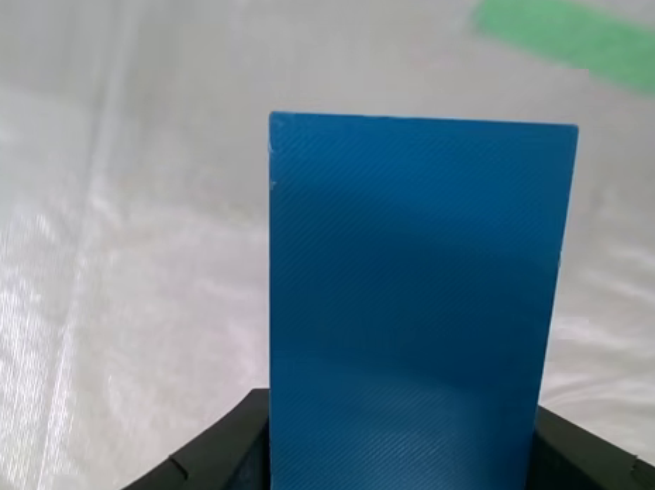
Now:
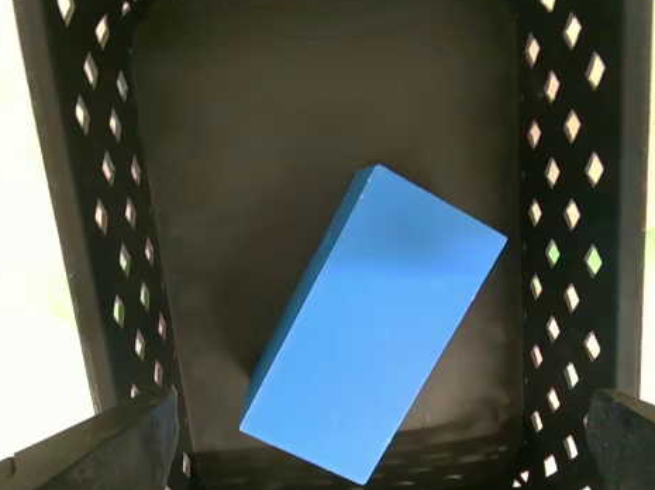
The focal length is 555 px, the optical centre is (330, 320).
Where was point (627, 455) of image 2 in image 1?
on the gripper
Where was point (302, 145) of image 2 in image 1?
out of view
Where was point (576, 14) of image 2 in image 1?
out of view
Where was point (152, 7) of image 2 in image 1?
out of view
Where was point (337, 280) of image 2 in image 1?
out of view
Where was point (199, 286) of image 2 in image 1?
out of view
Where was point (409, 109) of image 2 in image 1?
out of view
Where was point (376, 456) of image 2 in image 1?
out of view
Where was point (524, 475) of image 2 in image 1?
out of view
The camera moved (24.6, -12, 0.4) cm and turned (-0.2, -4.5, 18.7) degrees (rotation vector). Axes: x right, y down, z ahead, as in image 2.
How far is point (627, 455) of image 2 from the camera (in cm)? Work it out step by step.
Same point in image 1: it moves with the camera, so can't triangulate
Depth by eye ≈ 9.3 cm
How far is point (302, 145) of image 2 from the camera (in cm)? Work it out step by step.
Same point in image 1: out of view, so can't triangulate
Depth by eye ≈ 17.7 cm
